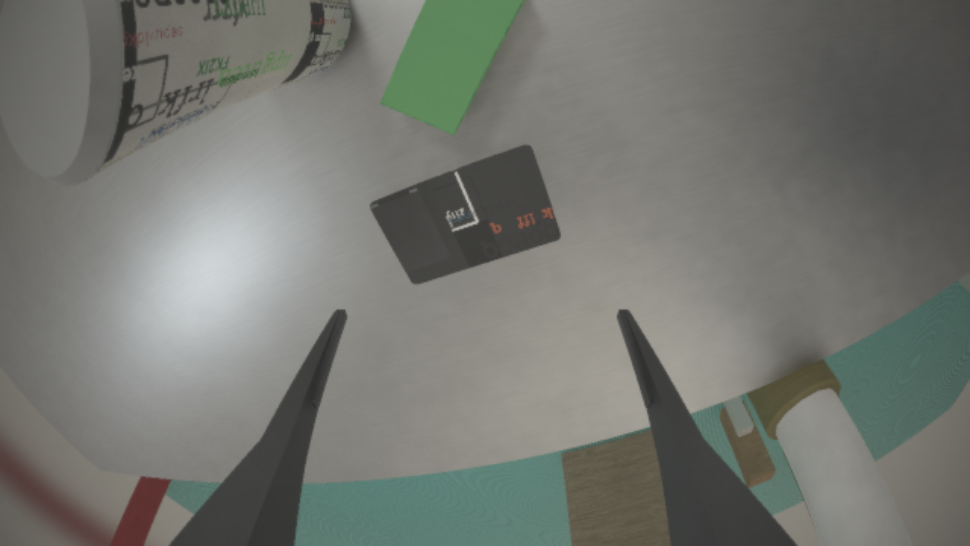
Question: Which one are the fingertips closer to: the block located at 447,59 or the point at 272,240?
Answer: The block located at 447,59

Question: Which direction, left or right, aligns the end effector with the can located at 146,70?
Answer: Left

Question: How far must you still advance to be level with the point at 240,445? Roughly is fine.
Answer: 0.06 metres

